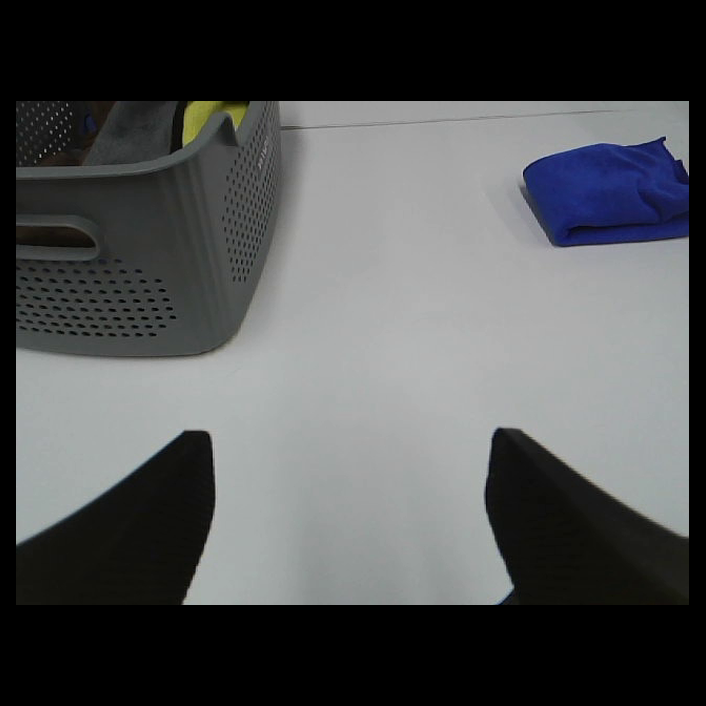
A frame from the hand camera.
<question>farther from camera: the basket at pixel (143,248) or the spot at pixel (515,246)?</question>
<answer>The spot at pixel (515,246).</answer>
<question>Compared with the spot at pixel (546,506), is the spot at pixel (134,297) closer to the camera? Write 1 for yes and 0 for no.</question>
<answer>0</answer>
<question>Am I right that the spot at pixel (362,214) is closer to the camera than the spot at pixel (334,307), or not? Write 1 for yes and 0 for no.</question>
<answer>0</answer>
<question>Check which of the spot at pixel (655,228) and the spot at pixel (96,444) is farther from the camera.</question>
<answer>The spot at pixel (655,228).</answer>
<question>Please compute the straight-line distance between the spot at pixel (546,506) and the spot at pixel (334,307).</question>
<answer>About 40.1 centimeters.</answer>
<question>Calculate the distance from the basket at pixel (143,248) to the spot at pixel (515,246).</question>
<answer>About 36.8 centimeters.</answer>
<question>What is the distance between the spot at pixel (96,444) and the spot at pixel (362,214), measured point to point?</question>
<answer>About 34.9 centimeters.</answer>
